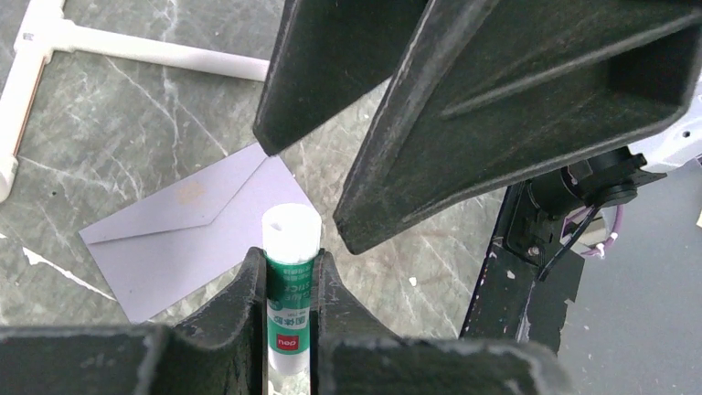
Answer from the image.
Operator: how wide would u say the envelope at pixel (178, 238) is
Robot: approximately 4.3 inches
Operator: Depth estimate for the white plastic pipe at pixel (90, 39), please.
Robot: approximately 17.3 inches
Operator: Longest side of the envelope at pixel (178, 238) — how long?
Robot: approximately 8.6 inches
